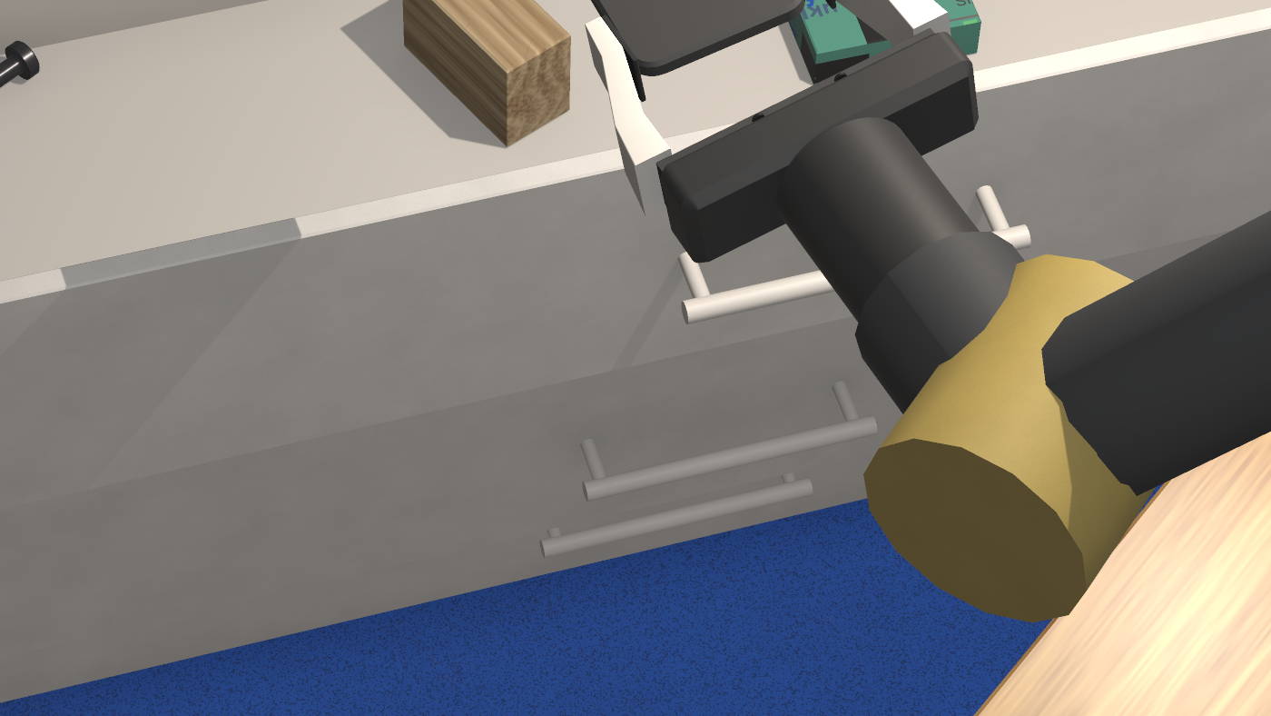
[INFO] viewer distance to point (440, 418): 210 centimetres
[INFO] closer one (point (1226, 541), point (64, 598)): point (1226, 541)
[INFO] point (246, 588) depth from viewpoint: 217 centimetres
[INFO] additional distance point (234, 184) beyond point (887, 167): 52 centimetres
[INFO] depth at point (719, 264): 183 centimetres
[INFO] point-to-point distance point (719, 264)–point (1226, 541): 37 centimetres
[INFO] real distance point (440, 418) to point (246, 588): 16 centimetres
